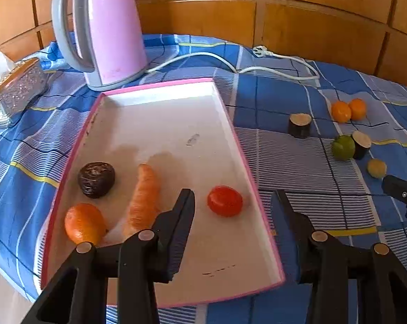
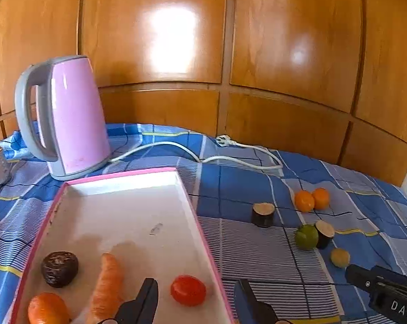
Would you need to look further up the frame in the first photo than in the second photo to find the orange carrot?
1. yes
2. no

1

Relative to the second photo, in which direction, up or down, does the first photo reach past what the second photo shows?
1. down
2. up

1

